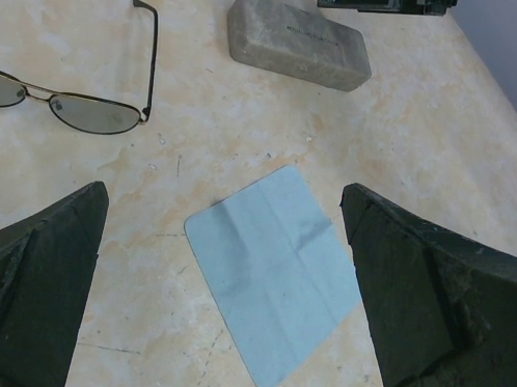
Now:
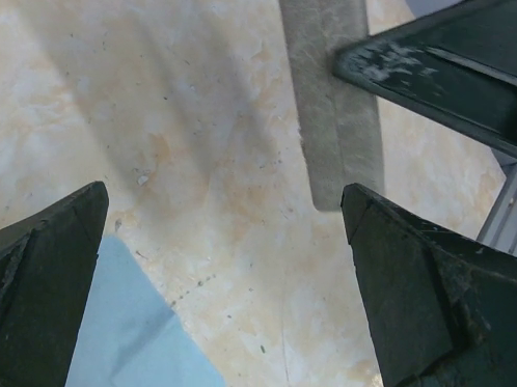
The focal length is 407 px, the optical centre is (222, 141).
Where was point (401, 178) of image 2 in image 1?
[484, 184]
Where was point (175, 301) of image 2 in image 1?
[331, 218]
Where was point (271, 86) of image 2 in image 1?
[384, 99]
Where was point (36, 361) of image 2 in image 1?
on the gripper
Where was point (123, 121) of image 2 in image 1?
[297, 102]
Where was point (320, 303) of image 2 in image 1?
hidden
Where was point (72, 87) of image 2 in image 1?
[269, 77]
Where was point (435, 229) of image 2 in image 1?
on the gripper
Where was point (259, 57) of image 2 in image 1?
[375, 79]
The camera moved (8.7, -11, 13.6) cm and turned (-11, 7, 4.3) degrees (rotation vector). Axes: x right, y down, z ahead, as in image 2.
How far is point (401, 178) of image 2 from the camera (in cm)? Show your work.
Same point in image 1: (484, 184)
Lens distortion: small
Corrected for the turn = (484, 184) rotated by (11, -7, -4.3) degrees = (418, 89)
Shift in y = 89 − 178 = -89 px
Pixels from centre = 89 − 141 = -52 px
Depth = (focal length × move down − pixels from centre × move ahead) ÷ shift = (407 × (-11) − (-52) × 13.6) ÷ (-89) = (-4477 − (-707.2)) ÷ (-89) = -3769.8 ÷ (-89) = 42.4 cm
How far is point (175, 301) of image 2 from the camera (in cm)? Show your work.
Same point in image 1: (331, 218)
Lens distortion: small
Corrected for the turn = (331, 218) rotated by (11, -7, -4.3) degrees = (280, 132)
Shift in y = 132 − 301 = -169 px
Pixels from centre = 132 − 141 = -9 px
Depth = (focal length × move down − pixels from centre × move ahead) ÷ shift = (407 × (-11) − (-9) × 13.6) ÷ (-169) = (-4477 − (-122.4)) ÷ (-169) = -4354.6 ÷ (-169) = 25.8 cm
